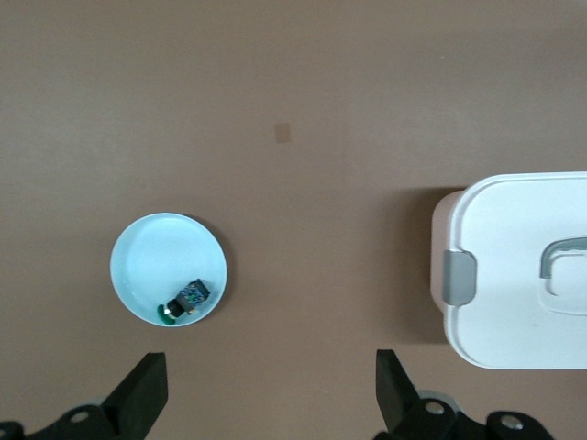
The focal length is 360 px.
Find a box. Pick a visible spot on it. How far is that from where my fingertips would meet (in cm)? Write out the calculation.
Where the fingertips would meet: pixel (274, 358), depth: about 16.4 cm
Box: pixel (517, 271), depth: about 41.1 cm
Ahead = object depth - fingertip depth = 41.1 - 16.4 = 24.7 cm
Right of the fingertips: about 26.9 cm
Down from the fingertips: about -0.6 cm
Total distance = sqrt(ahead^2 + right^2 + down^2) = sqrt(24.7^2 + 26.9^2 + (-0.6)^2) = 36.5 cm
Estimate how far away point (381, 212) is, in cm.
55.7
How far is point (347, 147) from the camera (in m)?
0.547
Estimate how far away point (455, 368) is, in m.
0.583
